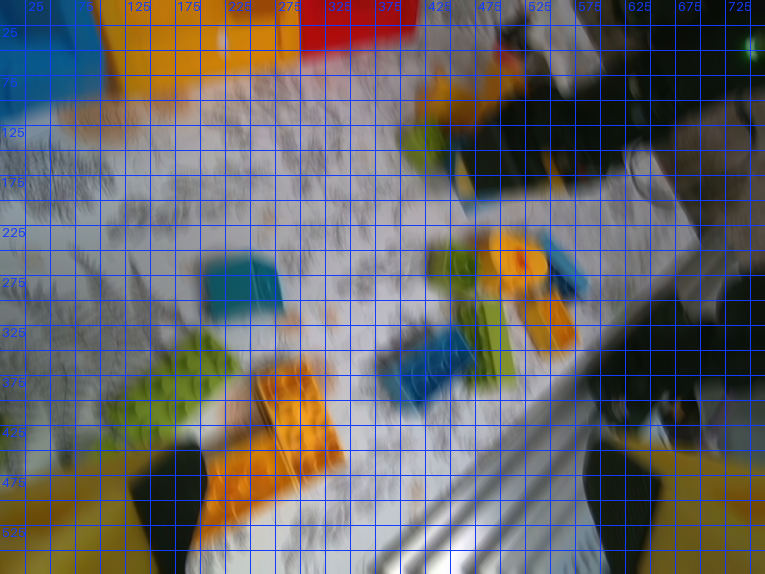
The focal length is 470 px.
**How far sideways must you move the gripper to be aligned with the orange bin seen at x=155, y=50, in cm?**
Left: 12.9 centimetres.

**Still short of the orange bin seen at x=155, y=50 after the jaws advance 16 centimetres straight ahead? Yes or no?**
Yes.

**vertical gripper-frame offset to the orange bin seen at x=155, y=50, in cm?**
Up: 7.8 centimetres.

